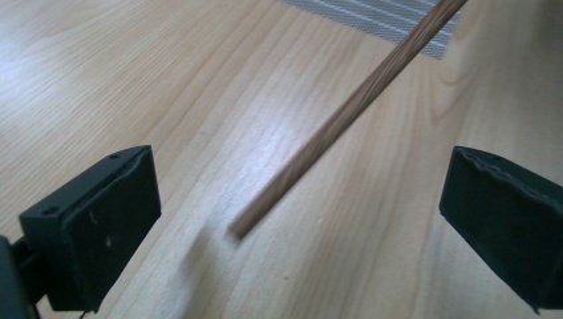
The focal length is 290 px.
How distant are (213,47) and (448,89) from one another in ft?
0.460

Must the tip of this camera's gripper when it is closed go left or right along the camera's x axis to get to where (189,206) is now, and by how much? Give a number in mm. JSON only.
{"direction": "left", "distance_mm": 46}

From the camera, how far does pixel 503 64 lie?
0.567ft

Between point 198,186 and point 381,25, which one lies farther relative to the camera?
point 381,25

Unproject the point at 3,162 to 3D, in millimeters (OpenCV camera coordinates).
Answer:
(-134, 2, 138)

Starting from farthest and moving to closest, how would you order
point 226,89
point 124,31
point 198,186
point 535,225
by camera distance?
point 124,31
point 226,89
point 198,186
point 535,225

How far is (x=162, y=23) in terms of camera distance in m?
0.186

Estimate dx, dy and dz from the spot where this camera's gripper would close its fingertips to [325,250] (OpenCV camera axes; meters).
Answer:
(0.014, 0.043, 0.014)

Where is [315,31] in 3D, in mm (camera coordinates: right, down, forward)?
(22, -82, 184)

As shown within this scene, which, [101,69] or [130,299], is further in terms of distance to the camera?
[101,69]

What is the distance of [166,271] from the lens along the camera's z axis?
0.383 feet

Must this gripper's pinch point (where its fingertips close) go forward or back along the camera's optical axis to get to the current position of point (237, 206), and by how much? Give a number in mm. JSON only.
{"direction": "forward", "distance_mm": 22}

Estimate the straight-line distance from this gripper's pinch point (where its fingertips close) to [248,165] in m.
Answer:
0.039

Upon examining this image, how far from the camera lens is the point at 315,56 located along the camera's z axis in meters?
0.174

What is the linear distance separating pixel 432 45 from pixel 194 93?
0.148 meters

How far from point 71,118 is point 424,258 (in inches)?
7.26

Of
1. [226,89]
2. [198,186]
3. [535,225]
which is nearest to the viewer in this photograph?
[535,225]

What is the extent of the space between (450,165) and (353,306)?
0.066m

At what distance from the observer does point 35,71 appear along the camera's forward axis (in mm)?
165

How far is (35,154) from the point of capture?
0.460 ft

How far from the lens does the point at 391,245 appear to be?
4.84 inches

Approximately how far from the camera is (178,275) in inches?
4.57

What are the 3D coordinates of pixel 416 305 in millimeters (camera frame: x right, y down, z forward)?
(53, 57, 112)

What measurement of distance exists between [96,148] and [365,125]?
0.137 m

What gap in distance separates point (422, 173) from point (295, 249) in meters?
0.072

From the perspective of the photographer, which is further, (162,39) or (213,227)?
(162,39)

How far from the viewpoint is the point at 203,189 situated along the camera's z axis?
0.133 metres
